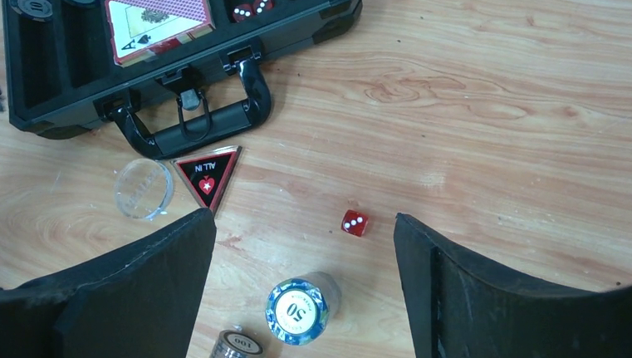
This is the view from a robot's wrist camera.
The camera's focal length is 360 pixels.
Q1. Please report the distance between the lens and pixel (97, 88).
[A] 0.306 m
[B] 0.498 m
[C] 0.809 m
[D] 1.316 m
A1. A

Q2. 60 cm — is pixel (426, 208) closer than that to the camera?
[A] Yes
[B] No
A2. A

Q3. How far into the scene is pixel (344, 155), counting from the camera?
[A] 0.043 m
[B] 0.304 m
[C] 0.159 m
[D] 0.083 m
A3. B

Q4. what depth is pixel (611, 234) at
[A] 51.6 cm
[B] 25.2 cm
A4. B

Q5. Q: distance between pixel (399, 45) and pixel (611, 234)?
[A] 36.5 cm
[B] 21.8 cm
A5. B

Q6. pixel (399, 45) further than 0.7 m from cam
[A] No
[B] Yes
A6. A

